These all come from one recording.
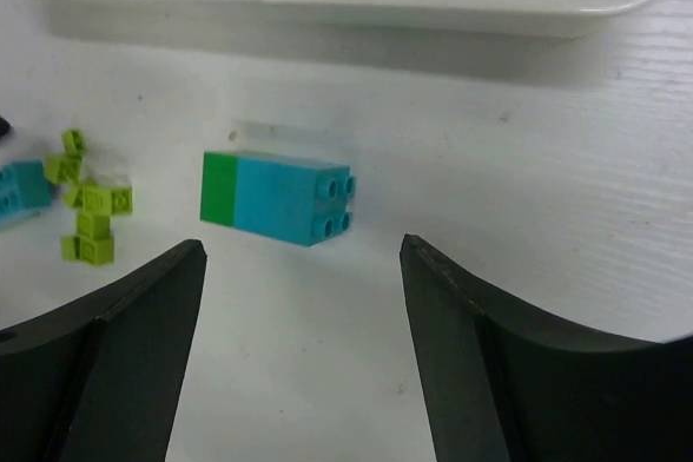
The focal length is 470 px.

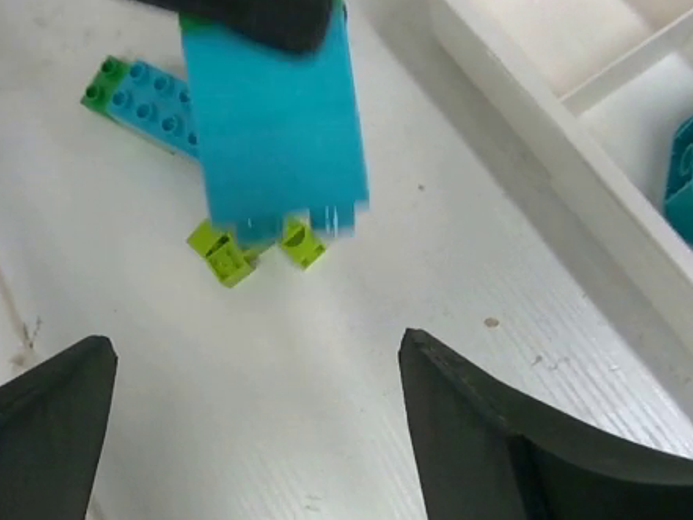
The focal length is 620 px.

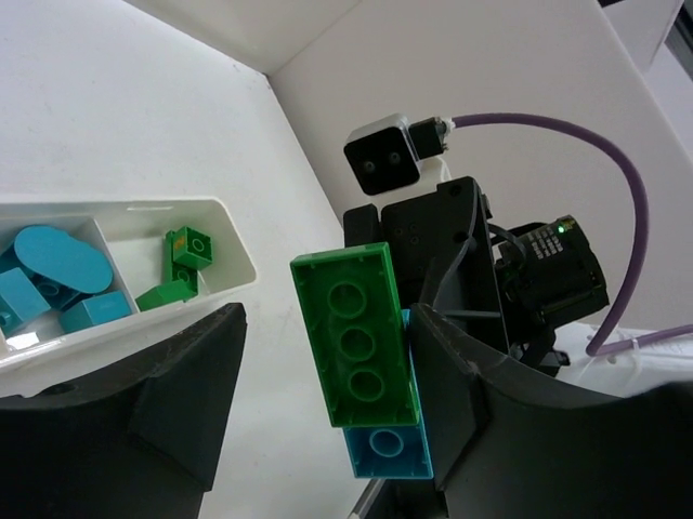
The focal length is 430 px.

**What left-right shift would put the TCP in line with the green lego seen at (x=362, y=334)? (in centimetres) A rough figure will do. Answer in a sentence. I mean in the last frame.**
To line the gripper up with the green lego seen at (x=362, y=334), it needs to move 1 centimeter to the right.

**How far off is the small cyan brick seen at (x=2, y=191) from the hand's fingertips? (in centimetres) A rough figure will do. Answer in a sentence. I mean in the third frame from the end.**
Measured from the fingertips, the small cyan brick seen at (x=2, y=191) is 24 centimeters away.

